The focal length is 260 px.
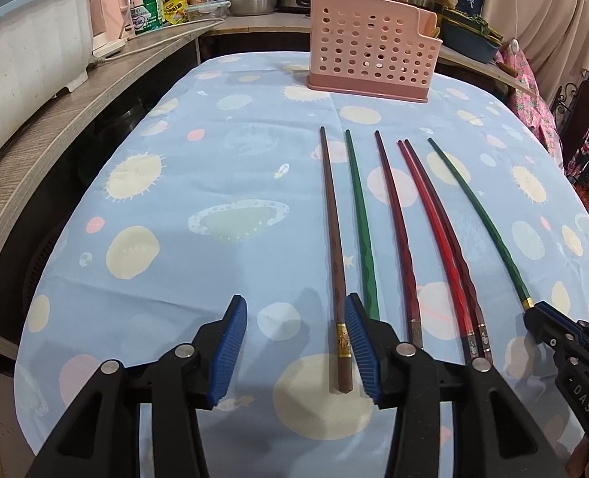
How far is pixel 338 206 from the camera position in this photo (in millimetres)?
199

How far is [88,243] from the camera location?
0.173 metres

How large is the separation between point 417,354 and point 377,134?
240 millimetres

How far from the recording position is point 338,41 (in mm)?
268

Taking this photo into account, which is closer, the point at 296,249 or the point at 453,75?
the point at 296,249

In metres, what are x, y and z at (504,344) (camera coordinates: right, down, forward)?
(0.148, 0.076, 0.132)

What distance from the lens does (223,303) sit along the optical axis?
0.153 m

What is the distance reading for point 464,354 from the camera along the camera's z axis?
0.132 m

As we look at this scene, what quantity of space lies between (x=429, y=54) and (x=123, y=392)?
1.439 feet

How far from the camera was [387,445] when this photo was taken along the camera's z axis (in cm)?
10.4

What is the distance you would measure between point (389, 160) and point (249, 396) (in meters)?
0.225

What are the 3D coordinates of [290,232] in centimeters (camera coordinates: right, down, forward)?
(-0.3, -0.5, 18.4)

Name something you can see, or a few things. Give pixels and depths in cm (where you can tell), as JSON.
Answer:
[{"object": "blue planet-print tablecloth", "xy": [207, 192], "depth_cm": 20.5}, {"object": "white tub", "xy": [6, 68]}, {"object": "pink perforated utensil holder", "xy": [368, 57], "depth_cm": 27.8}, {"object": "wooden counter", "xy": [57, 123]}]

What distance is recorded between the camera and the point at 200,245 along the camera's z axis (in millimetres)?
176

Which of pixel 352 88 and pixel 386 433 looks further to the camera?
pixel 352 88

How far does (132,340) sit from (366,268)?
0.158 meters

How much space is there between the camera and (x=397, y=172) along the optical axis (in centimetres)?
22.4

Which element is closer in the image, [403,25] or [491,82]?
[403,25]
